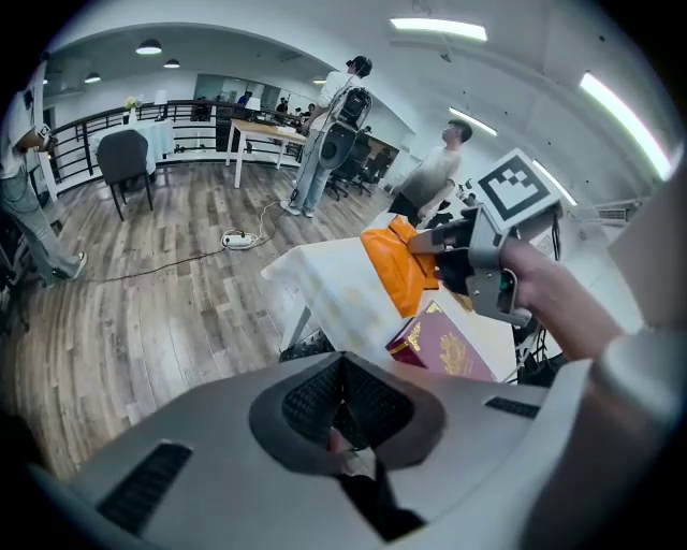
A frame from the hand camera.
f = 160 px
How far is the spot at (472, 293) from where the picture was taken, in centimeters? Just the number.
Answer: 14.6
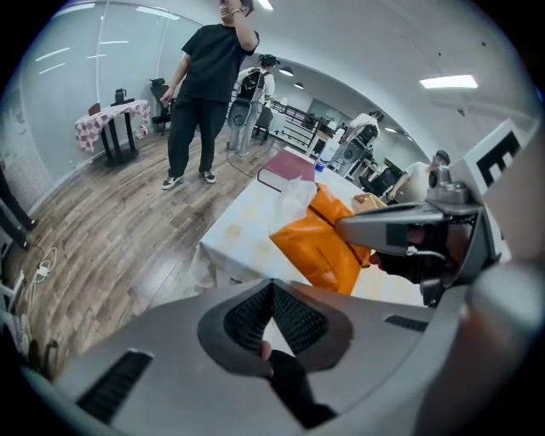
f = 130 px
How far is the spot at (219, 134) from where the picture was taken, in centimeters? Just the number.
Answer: 241.4
